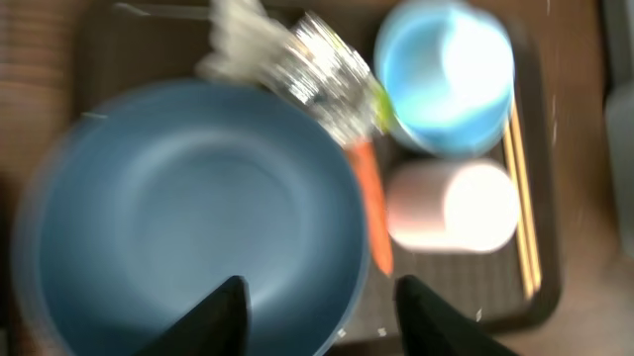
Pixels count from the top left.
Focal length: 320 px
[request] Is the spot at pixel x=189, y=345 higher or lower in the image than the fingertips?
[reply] lower
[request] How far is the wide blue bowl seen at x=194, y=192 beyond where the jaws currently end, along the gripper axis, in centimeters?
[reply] 14.0 cm
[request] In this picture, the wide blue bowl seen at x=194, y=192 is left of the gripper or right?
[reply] left
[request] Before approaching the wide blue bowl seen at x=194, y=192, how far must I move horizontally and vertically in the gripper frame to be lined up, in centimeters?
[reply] 9.3 cm left; 4.2 cm down
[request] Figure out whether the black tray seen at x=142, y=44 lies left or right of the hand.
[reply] left
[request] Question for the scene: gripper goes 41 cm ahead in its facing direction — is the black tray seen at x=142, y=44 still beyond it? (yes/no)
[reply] no
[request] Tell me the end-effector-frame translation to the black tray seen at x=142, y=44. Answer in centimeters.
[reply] 13.4 cm left; 5.7 cm up; 19.0 cm forward
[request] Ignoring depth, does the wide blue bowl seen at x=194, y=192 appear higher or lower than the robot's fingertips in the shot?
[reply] higher
